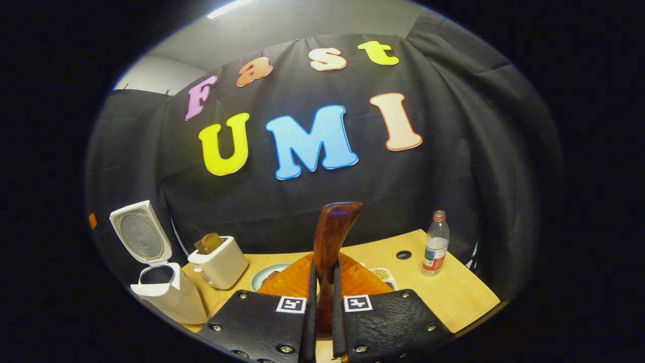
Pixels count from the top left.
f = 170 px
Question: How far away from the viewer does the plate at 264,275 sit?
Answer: about 454 mm

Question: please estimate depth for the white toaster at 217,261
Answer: about 376 mm

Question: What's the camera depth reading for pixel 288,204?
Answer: about 695 mm

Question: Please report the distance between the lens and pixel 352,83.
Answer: about 589 mm

